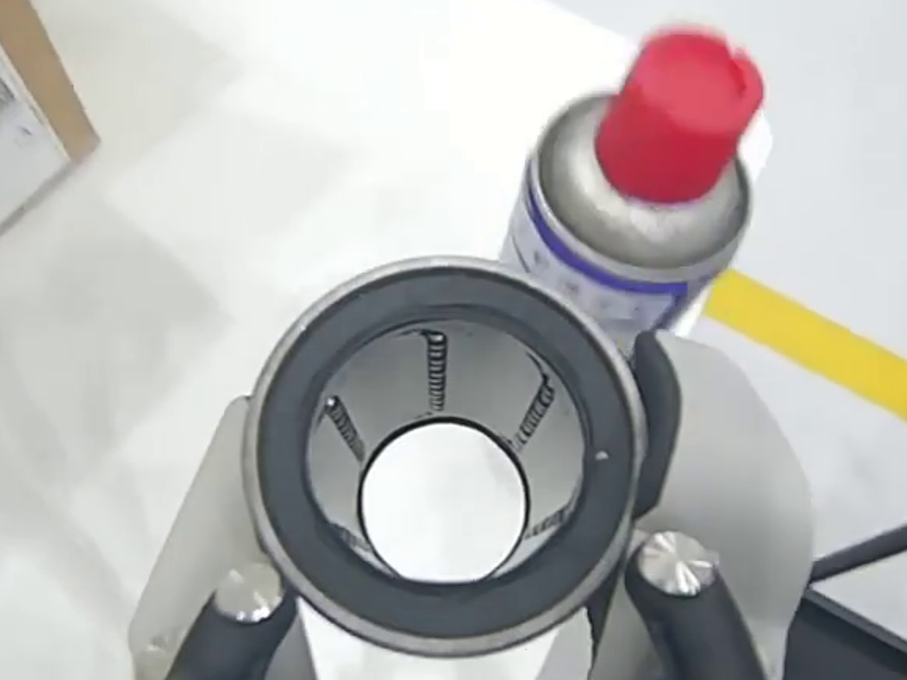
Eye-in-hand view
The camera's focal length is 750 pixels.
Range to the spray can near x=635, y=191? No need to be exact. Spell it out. Eighteen centimetres
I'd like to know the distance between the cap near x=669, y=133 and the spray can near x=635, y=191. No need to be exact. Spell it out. Two centimetres
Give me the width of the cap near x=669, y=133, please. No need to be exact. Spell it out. Three centimetres
